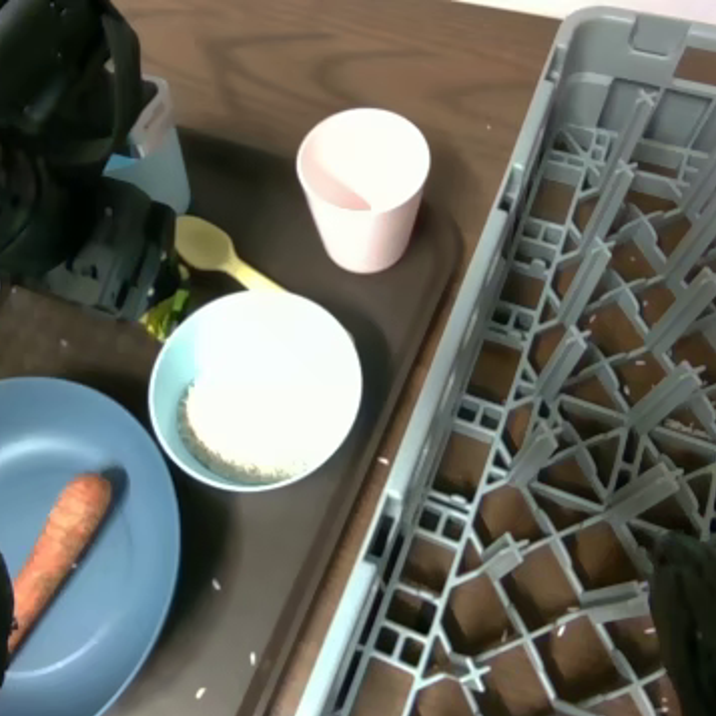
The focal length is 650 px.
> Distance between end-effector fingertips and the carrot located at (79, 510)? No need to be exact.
31 centimeters.
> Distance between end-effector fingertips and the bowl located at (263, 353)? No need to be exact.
32 centimeters.
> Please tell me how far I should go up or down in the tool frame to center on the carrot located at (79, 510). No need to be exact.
Down by 16 centimeters.
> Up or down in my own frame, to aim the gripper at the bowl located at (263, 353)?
Down.
